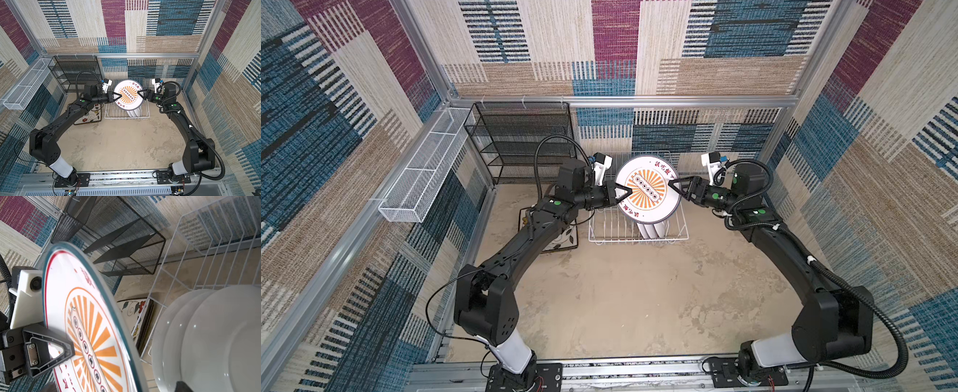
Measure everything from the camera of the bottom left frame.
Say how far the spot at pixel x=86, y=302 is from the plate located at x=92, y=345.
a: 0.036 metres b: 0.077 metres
a
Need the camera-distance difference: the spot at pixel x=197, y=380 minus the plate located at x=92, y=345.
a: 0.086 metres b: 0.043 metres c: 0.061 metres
c
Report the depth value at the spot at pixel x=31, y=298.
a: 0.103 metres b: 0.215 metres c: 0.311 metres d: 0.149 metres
b
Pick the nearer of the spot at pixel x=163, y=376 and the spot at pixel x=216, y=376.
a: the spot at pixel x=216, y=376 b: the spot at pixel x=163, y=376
a
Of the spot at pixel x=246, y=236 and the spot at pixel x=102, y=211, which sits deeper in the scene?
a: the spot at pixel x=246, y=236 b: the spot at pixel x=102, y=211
b
